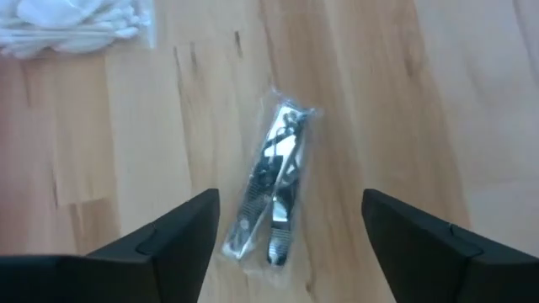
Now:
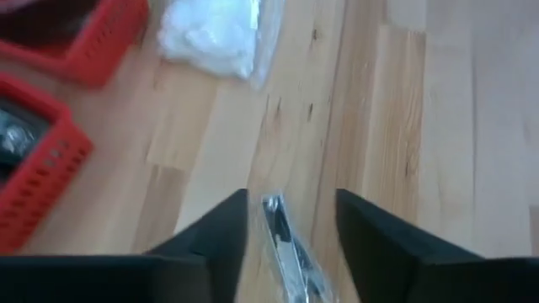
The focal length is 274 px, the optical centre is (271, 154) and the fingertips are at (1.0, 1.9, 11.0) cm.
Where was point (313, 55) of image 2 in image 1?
out of view
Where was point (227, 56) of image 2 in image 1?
[86, 18]
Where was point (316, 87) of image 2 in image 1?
[235, 5]
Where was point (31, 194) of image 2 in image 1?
out of view
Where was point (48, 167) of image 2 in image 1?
out of view
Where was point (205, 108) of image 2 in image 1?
[101, 101]
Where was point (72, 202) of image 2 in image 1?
out of view
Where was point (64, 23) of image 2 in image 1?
out of view
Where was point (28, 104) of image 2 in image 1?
out of view
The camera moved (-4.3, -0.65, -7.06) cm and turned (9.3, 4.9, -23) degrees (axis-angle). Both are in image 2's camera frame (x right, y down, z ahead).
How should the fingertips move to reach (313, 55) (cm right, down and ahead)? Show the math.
In image 1: out of view, so can't triangulate
Depth by eye ≈ 24.4 cm
Right of the camera = (x − centre x) × depth ÷ focal length = (313 − 271) × 24.4 ÷ 274 = 3.7 cm
Down from the camera = (y − centre y) × depth ÷ focal length = (55 − 154) × 24.4 ÷ 274 = -8.8 cm
Offset = (right, down, depth) − fingertips = (3.7, -8.8, 24.4) − (1.0, 1.9, 11.0) = (2.7, -10.7, 13.4) cm
Would closing now pinch that exact spot? no
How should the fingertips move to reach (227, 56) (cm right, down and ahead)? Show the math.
In image 1: (86, 18)
Lens distortion: small
Corrected for the turn = (86, 18) rotated by (-9.3, -4.9, 23) degrees = (127, 1)
Shift in x = 127 − 227 = -100 px
Pixels from centre = 127 − 271 = -144 px
Depth = (focal length × move right − pixels from centre × move ahead) ÷ shift = (274 × (-4.3) − (-144) × (-7.06)) ÷ (-100) = (-1178.2 − 1016.64) ÷ (-100) = -2194.84 ÷ (-100) = 21.9 cm
Right of the camera = (x − centre x) × depth ÷ focal length = (227 − 271) × 21.9 ÷ 274 = -3.5 cm
Down from the camera = (y − centre y) × depth ÷ focal length = (56 − 154) × 21.9 ÷ 274 = -7.8 cm
Offset = (right, down, depth) − fingertips = (-3.5, -7.8, 21.9) − (1.0, 1.9, 11.0) = (-4.5, -9.7, 10.9) cm
Would closing now pinch that exact spot? no
